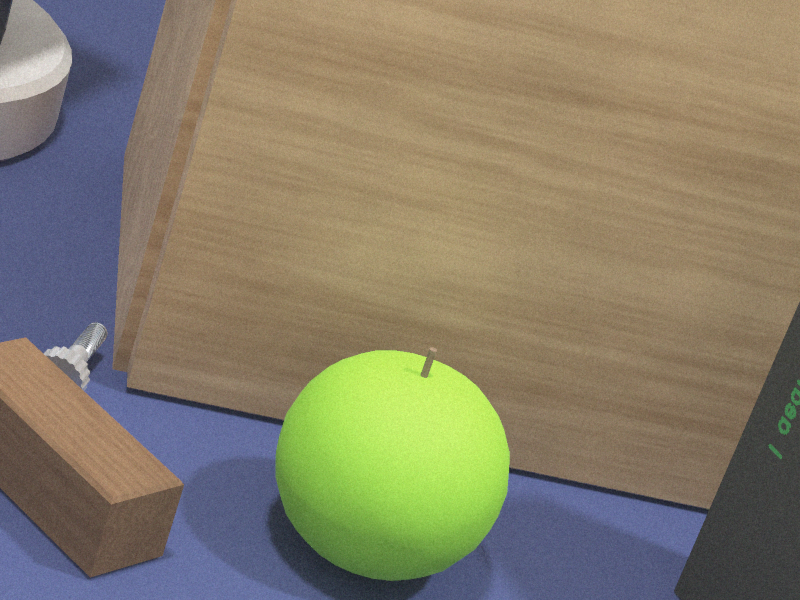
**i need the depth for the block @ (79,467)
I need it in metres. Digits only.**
0.737

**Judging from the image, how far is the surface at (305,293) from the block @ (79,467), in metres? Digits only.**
0.122

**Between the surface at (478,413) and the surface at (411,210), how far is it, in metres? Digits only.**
0.083

